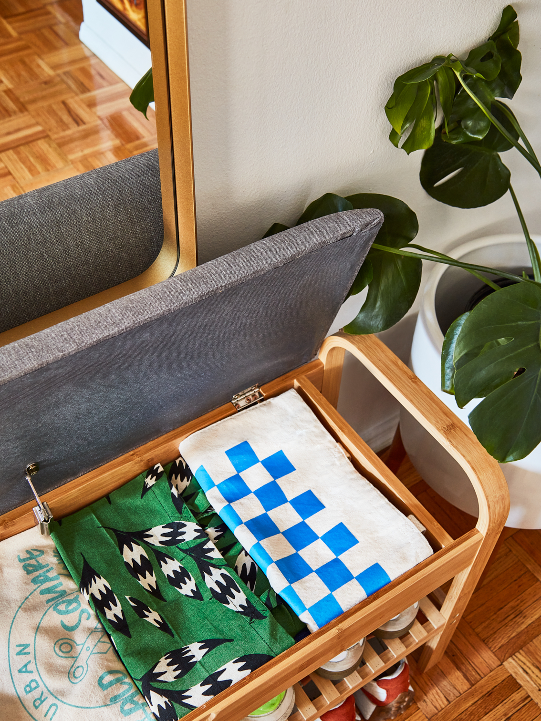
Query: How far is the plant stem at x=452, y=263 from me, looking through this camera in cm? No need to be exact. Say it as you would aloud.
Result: One hundred twenty-eight centimetres
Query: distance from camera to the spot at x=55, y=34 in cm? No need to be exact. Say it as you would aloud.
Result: Ninety-five centimetres
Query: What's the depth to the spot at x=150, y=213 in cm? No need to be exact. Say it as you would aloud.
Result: One hundred eleven centimetres
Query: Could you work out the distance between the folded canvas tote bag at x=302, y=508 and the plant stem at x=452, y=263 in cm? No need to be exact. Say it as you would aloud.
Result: Thirty-seven centimetres
